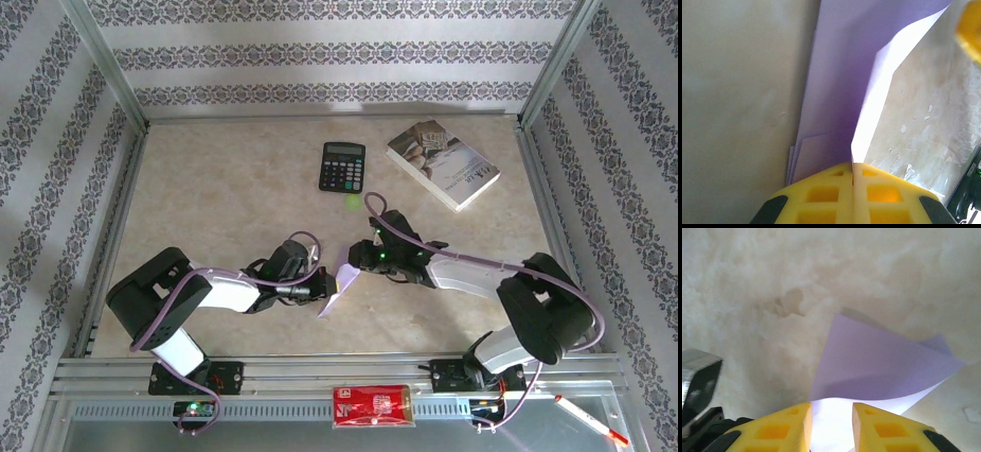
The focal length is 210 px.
1. How far past the fingertips, in the pointing direction, is the lilac paper @ (849,40)? Reply in plain English.
The gripper's remaining advance to be level with the lilac paper @ (849,40) is 3 centimetres.
2. how much do we translate the arm in the plane at right angles to the fingers to target the lilac paper @ (849,40)
Reply in plain English.
In the plane at right angles to the fingers, the tool must move to align with the lilac paper @ (849,40) by 0 centimetres to the left and 5 centimetres up.
